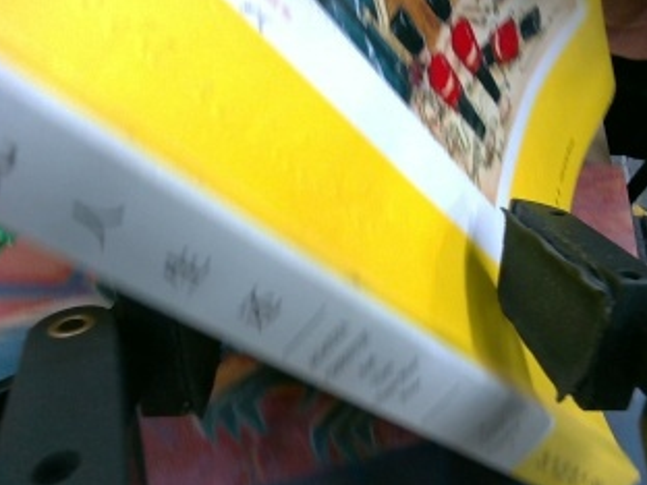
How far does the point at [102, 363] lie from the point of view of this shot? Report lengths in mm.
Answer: Depth: 63 mm.
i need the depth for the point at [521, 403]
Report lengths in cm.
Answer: 10.0 cm from the camera.
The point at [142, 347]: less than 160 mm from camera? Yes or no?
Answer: Yes.
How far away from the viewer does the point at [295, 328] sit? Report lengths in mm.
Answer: Depth: 78 mm.
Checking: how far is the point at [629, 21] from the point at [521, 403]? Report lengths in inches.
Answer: approx 7.8 in
